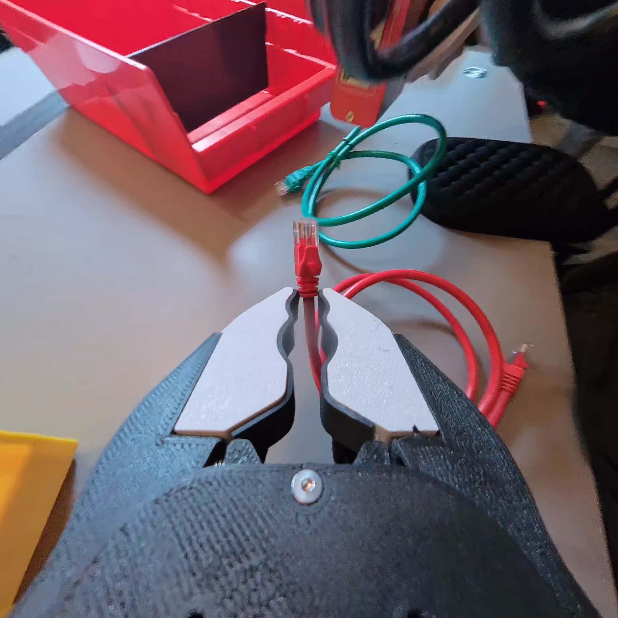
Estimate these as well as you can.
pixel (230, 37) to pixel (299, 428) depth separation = 10.6 centimeters
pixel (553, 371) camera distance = 18.5 centimeters
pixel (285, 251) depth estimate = 23.1 centimeters
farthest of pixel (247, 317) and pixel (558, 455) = Pixel (558, 455)
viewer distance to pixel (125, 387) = 17.4 centimeters
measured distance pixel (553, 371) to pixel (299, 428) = 18.4 centimeters
